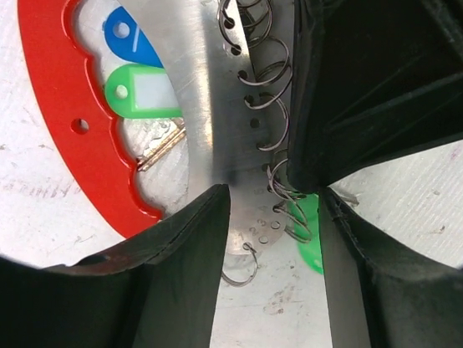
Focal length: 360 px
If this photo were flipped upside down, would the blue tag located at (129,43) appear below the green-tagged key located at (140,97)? Yes
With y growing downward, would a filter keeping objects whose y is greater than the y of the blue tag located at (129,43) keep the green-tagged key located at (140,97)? Yes
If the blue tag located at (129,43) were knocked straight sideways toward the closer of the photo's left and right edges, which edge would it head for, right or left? Left
